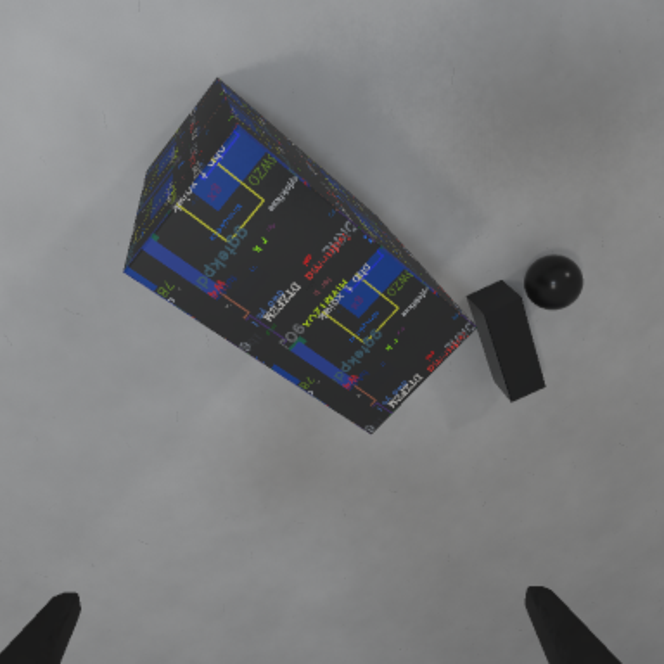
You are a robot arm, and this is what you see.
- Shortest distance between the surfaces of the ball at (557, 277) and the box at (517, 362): 0.01 meters
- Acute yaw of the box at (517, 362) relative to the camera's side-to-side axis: 68°
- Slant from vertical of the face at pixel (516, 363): 90°
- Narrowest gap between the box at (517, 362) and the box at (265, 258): 0.10 meters
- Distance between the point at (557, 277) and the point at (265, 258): 0.28 meters
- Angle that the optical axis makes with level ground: 60°
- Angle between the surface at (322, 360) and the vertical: 90°
